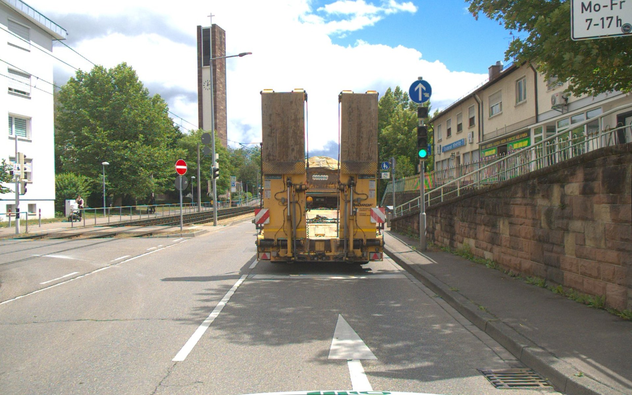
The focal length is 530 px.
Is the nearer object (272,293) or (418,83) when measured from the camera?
(272,293)

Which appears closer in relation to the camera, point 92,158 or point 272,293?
point 272,293

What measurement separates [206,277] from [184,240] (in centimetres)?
889

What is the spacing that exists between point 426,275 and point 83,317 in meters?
5.67

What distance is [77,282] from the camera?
9.45 m

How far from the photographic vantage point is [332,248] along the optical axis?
34.4 feet

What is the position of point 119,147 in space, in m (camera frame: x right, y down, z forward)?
(-17.50, -3.88, 46.23)

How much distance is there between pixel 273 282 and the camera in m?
9.57

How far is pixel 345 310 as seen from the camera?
7.17 m

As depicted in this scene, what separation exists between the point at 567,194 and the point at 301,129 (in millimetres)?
4773

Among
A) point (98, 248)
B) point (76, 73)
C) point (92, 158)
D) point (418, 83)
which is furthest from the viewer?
point (92, 158)

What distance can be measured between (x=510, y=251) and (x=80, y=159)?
147 ft

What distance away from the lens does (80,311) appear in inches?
278

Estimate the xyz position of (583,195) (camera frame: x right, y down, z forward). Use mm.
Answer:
(3410, 18, 6902)

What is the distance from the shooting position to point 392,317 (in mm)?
6843

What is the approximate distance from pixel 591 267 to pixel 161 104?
48.4 meters

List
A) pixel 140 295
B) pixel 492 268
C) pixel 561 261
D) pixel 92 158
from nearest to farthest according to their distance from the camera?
pixel 561 261 < pixel 140 295 < pixel 492 268 < pixel 92 158

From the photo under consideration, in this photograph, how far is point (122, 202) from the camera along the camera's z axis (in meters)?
50.0

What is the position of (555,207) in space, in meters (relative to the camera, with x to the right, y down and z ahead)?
(3.35, 0.18, 7.59)

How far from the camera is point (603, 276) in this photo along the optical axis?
6410 millimetres

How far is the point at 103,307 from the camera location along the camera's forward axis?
733cm

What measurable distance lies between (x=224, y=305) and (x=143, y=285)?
2462 millimetres
